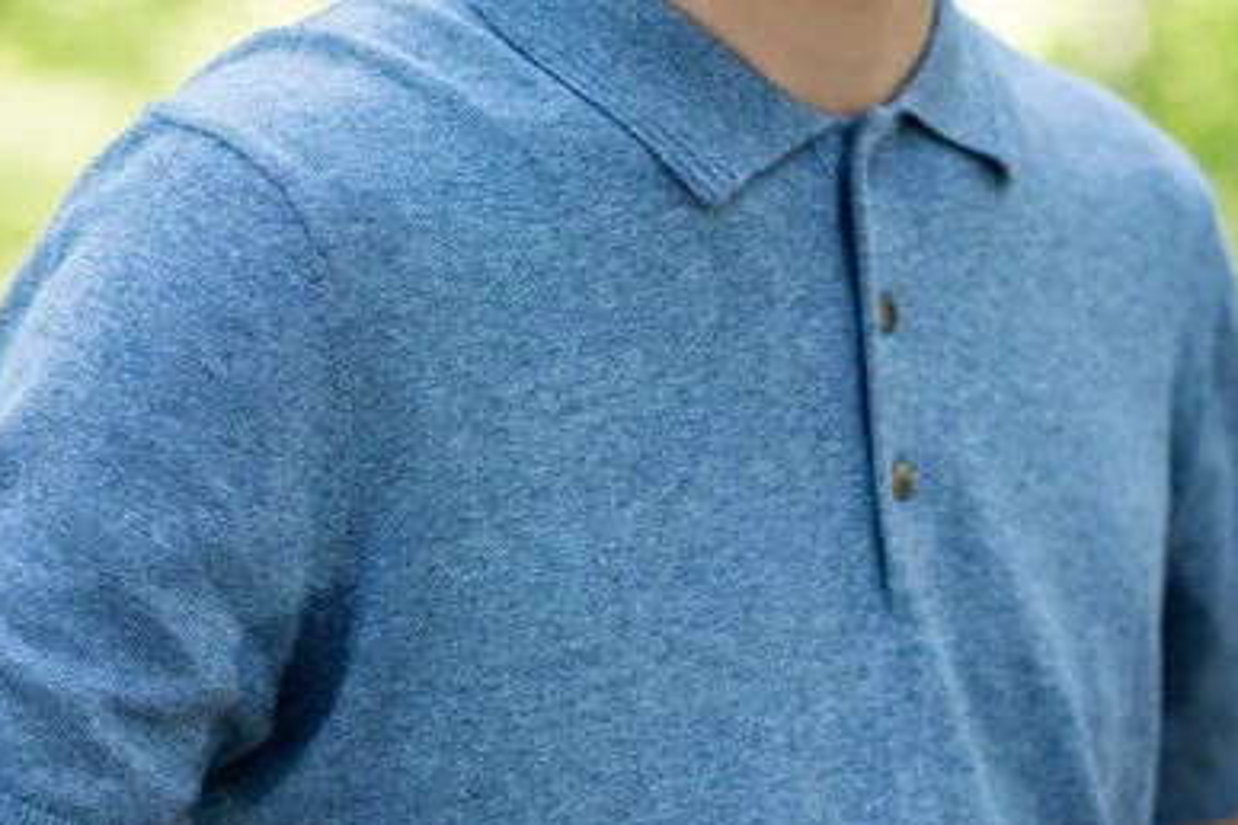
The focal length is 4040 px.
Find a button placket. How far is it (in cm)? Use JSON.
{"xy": [881, 366], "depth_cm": 135.6}
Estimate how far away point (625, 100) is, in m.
1.31
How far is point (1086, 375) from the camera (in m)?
1.45
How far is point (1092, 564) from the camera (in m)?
1.44
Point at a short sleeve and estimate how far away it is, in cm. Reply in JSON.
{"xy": [100, 535], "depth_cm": 118.0}
